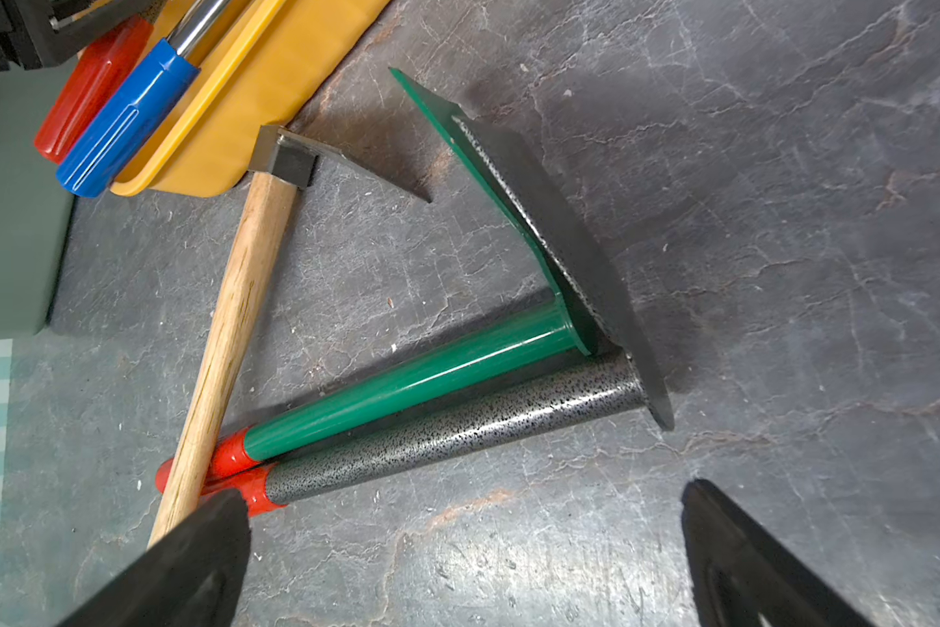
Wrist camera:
- How far forward until the jaws are level with the wooden handle?
A) 2 in
B) 4 in
C) 8 in
- C)
- Shift needed to aim at the wooden handle, excluding any forward motion?
A) left 5 in, up 0 in
B) right 5 in, up 0 in
- A)
